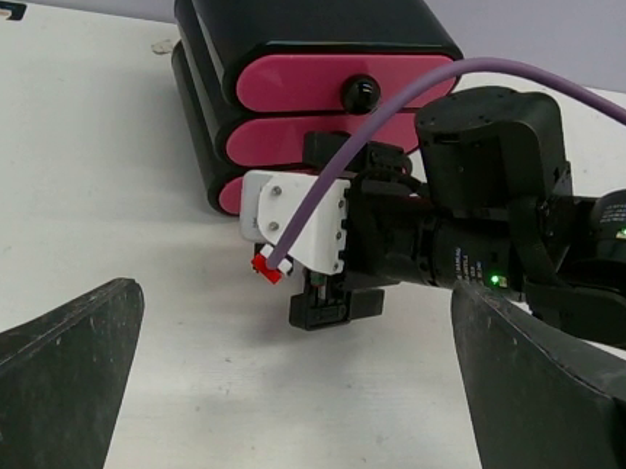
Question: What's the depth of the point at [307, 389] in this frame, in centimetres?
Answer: 43 centimetres

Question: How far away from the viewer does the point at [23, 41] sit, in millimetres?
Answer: 597 millimetres

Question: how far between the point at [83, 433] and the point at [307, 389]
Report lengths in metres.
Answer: 0.33 metres

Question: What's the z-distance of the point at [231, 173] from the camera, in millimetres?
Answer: 460 millimetres

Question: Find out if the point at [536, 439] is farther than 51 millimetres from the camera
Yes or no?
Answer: yes

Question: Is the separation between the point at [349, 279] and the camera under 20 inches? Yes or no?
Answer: yes

